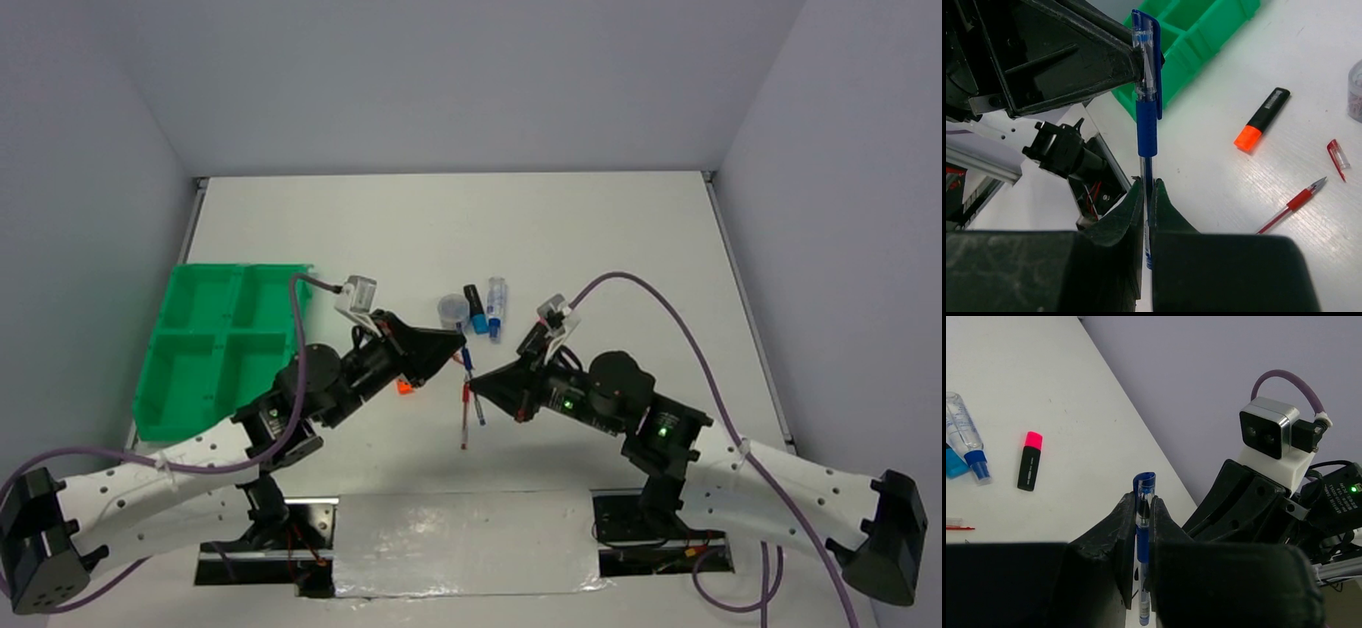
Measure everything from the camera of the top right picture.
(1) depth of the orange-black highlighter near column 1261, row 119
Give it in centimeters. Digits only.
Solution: 35.6
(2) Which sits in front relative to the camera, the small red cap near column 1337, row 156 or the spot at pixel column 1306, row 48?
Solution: small red cap near column 1337, row 156
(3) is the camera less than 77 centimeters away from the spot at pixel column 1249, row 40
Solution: Yes.
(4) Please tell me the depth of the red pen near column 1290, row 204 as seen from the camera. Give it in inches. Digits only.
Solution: 11.6
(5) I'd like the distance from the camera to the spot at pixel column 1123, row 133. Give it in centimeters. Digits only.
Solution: 55.0
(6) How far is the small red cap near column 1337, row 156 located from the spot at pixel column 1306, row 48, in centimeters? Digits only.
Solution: 18.7
